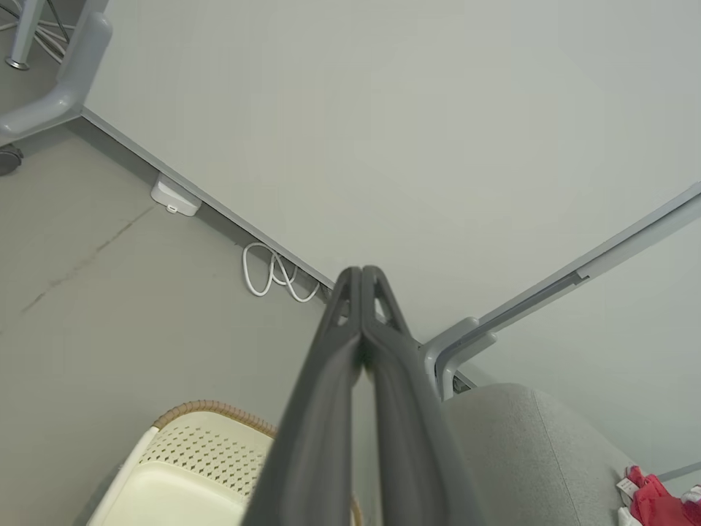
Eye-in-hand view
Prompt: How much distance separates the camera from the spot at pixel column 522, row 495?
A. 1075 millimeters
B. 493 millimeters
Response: B. 493 millimeters

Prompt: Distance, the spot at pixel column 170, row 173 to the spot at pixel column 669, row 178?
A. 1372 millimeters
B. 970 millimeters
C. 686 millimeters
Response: B. 970 millimeters

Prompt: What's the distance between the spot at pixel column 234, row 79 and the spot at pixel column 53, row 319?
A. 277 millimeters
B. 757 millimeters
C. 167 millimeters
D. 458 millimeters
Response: D. 458 millimeters

